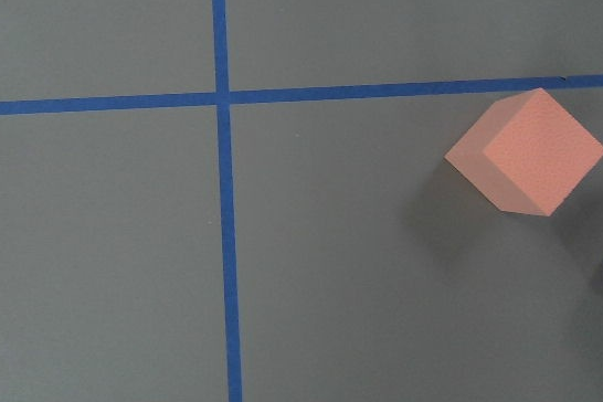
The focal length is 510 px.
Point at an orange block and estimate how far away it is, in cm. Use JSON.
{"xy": [527, 151], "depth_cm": 33.1}
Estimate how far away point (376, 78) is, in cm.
39.5
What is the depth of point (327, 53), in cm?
39.5
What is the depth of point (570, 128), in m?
0.333
